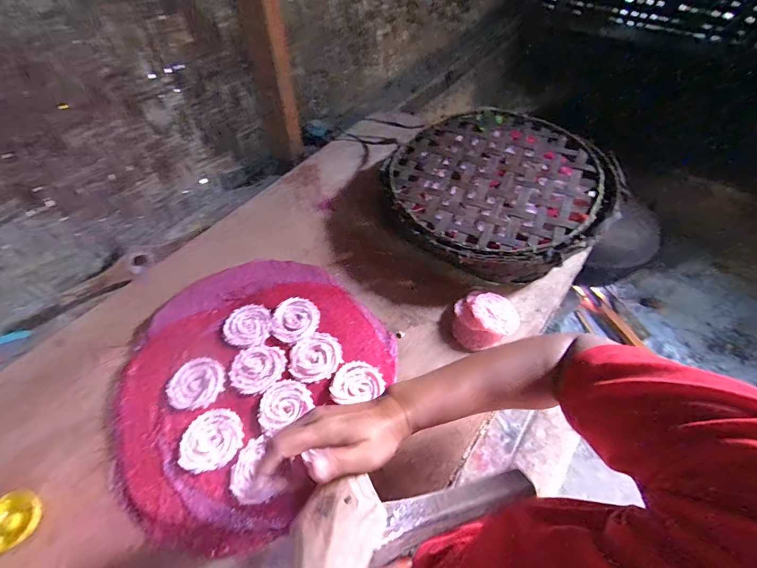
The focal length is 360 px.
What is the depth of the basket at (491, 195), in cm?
69.5
